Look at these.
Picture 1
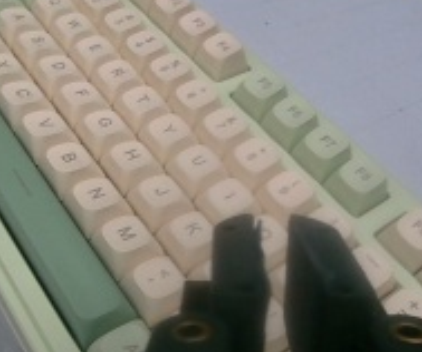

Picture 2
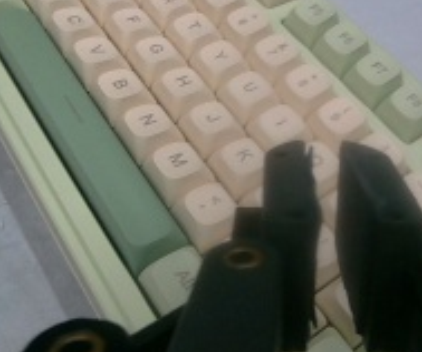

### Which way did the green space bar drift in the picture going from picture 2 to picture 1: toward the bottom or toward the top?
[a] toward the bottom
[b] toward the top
a

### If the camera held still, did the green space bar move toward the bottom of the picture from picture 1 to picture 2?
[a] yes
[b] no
b

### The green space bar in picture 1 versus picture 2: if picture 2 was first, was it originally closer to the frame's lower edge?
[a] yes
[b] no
b

